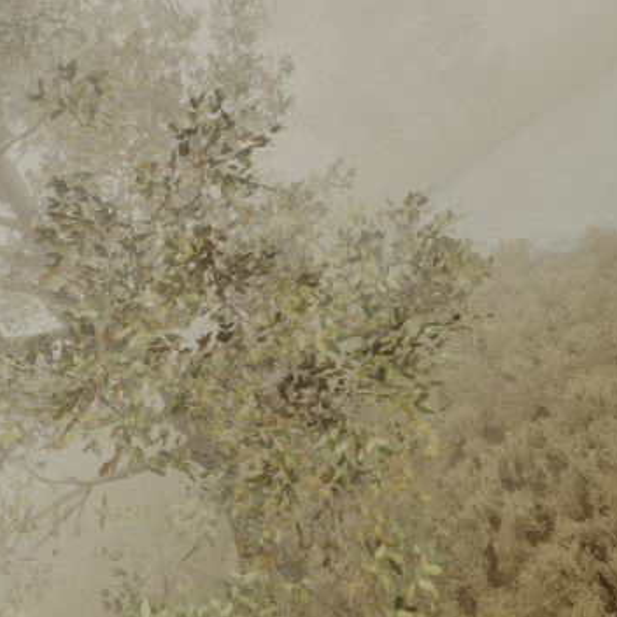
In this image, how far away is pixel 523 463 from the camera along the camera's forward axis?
9.35m

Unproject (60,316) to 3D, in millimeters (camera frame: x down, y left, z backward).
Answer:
(90, 3381, -7283)

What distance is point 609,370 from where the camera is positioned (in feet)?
31.4

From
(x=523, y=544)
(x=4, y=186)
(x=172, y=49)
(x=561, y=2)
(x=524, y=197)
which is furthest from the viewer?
(x=561, y=2)

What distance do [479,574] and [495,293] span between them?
7721 mm

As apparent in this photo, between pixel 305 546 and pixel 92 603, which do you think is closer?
pixel 305 546

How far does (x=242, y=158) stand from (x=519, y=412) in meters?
7.50

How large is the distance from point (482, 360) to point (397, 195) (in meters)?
18.1

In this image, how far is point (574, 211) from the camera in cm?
1689

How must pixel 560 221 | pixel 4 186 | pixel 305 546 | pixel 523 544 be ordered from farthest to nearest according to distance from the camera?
1. pixel 560 221
2. pixel 523 544
3. pixel 4 186
4. pixel 305 546

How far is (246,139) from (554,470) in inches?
283

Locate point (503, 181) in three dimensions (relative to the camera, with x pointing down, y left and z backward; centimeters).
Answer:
(-514, -749, -2274)

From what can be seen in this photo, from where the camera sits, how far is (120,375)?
15.7ft

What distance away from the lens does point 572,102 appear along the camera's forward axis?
26382mm

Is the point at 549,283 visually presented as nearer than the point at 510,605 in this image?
No

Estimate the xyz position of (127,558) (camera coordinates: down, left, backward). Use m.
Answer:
(5.76, 4.35, -13.52)

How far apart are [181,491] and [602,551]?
31.5 feet

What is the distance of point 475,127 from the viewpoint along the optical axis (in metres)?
32.6

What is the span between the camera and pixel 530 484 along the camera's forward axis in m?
9.13

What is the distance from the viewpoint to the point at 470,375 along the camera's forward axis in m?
11.8

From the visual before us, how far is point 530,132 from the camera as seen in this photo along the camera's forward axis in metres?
26.3

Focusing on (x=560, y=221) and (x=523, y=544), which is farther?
(x=560, y=221)

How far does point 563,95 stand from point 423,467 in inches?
949
